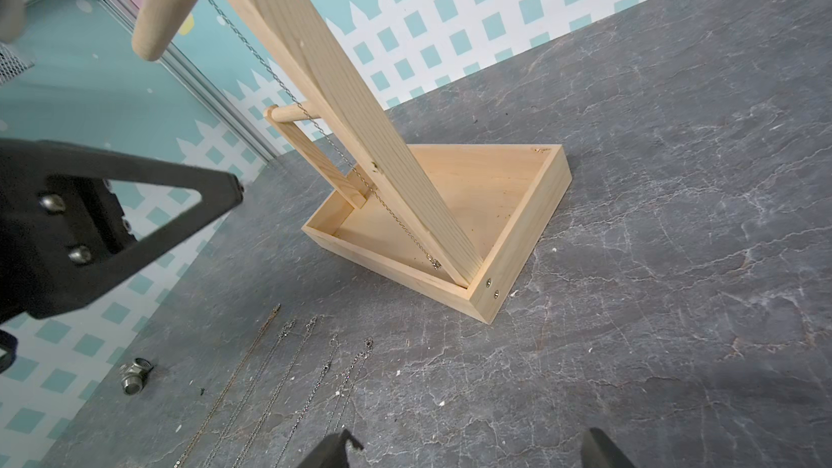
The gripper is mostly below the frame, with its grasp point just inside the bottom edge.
Q: am I lined up on the jewelry display stand near column 472, row 200 to within 1 inch
Write 1 for yes and 0 for no.
A: 1
Q: Still short of the jewelry display stand near column 472, row 200 after the jaws advance 20 inches straight ahead? Write 1 for yes and 0 for no.
A: 0
